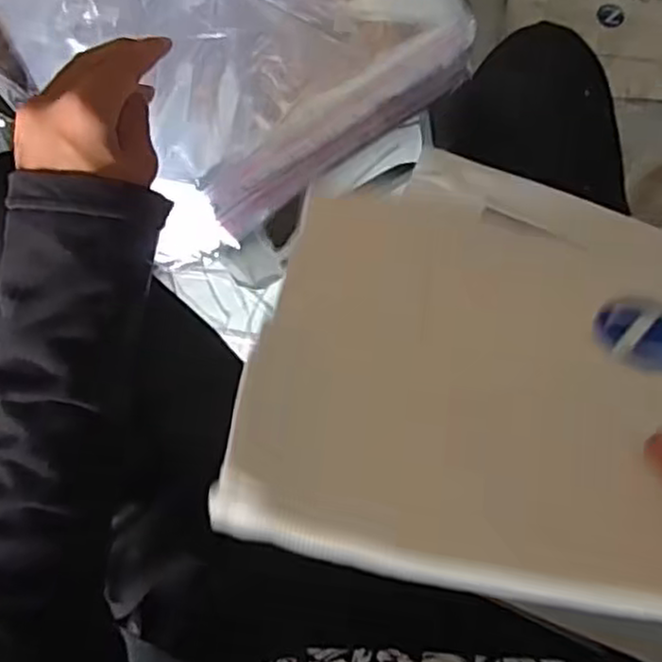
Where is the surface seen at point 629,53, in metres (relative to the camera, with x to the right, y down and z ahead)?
(0.397, -0.375, 0.954)

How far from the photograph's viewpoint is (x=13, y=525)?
1.095 feet

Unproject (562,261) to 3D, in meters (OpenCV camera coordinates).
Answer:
(0.140, -0.045, 0.449)

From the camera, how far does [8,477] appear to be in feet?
1.077

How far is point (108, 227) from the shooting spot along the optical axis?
1.065 feet

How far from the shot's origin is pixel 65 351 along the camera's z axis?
0.322 metres

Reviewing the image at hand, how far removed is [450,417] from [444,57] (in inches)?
10.01

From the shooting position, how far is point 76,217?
31.9cm

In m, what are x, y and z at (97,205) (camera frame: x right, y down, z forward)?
(-0.106, -0.058, 0.319)

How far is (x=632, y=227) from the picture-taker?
1.430 feet

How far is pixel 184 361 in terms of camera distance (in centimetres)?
45.2

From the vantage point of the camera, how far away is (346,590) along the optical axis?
423mm

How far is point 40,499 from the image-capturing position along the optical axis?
1.085ft
